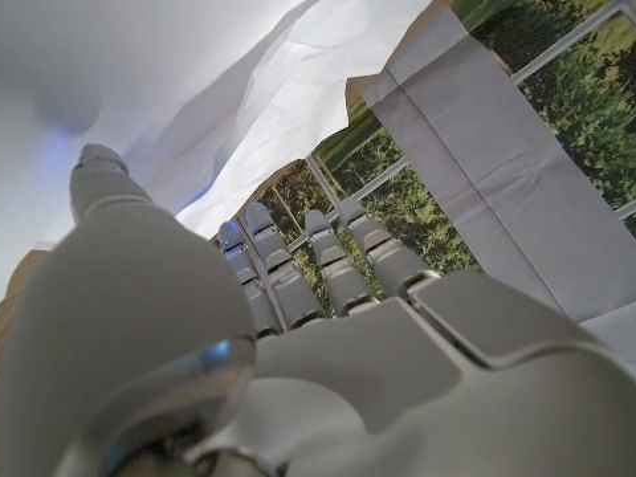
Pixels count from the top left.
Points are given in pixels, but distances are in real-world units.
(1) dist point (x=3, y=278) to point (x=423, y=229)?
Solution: 458 mm
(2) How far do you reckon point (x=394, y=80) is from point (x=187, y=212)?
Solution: 364 mm
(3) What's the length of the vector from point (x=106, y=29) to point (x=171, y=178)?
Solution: 82 mm
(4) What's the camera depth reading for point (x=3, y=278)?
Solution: 127 mm
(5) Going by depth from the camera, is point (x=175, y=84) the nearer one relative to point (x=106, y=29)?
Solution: no
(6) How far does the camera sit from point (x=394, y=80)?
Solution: 462 mm
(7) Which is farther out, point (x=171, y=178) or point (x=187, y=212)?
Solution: point (x=187, y=212)
